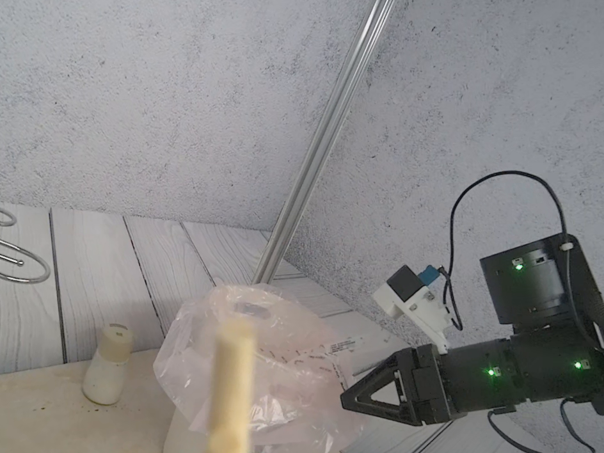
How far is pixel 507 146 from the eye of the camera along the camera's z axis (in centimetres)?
77.8

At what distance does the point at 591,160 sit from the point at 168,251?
2.059ft

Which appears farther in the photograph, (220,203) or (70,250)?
(220,203)

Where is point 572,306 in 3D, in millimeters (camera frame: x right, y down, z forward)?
(198, 61, 378)

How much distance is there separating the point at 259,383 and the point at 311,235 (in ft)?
1.701

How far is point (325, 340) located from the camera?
573mm

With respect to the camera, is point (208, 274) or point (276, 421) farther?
point (208, 274)

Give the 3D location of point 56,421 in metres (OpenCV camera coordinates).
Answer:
(-0.336, 0.251, 0.504)

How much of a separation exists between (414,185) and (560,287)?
18.59 inches

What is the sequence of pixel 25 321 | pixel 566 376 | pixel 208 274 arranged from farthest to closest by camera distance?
pixel 208 274 → pixel 25 321 → pixel 566 376

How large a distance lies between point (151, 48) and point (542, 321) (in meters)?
0.515

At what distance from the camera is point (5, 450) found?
0.428 m

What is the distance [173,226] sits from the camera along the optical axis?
0.726 meters

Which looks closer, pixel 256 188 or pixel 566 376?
pixel 566 376

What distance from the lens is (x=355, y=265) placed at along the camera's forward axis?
2.911 feet

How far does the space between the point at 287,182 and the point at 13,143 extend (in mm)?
554

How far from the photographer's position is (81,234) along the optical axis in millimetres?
583

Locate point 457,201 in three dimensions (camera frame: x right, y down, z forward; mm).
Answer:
(230, -28, 763)

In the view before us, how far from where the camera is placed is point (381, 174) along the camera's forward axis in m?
0.879

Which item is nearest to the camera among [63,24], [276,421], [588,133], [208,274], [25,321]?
[276,421]

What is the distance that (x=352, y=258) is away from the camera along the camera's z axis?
2.927 ft

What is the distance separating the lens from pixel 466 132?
0.811m

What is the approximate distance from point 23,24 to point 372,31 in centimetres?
61.2
